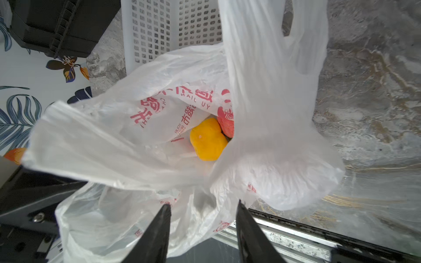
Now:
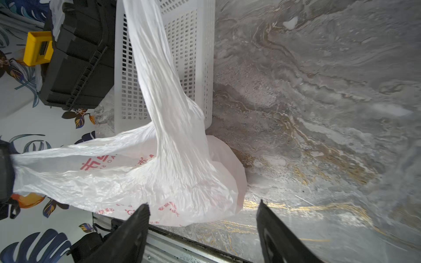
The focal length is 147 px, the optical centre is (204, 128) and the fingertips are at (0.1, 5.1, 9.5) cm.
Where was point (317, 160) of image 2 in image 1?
[413, 112]
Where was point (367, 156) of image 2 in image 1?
out of view
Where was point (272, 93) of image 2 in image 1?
[362, 21]
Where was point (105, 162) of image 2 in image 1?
[155, 112]
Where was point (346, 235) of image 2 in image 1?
out of view
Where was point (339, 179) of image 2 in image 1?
out of view
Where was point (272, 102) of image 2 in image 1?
[359, 34]
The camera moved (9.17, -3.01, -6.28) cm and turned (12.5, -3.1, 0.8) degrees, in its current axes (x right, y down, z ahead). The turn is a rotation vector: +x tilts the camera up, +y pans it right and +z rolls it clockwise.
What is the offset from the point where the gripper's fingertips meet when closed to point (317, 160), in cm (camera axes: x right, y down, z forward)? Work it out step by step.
In image 1: (413, 112)
Lens distortion: small
Without the rotation = (413, 112) rotated by (-12.5, 3.1, -0.8) degrees = (438, 141)
Parallax in x = 438 - 317 = 121 px
Pixels from centre = 438 - 204 = 234 px
Depth = (focal length * move right - pixels from centre * move ahead) / parallax = (147 * 9.17 - 234 * (-6.28)) / 121 = (1347.99 - (-1469.52)) / 121 = 2817.51 / 121 = 23.3 cm
Right of the camera: about 18.0 cm
Down from the camera: about 4.7 cm
Offset = (right, down, depth) - fingertips = (18.0, 4.7, 23.3) - (0.1, 5.1, 9.5) = (17.9, -0.4, 13.8) cm
Would the fingertips close on that exact spot? no
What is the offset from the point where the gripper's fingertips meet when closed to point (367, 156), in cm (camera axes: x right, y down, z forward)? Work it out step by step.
In image 1: out of view, so can't triangulate
Depth by eye: about 20.4 cm
Right of the camera: about 22.7 cm
Down from the camera: about 3.6 cm
Offset = (right, down, depth) - fingertips = (22.7, 3.6, 20.4) - (0.1, 5.1, 9.5) = (22.6, -1.5, 10.9) cm
Would the fingertips close on that exact spot? no
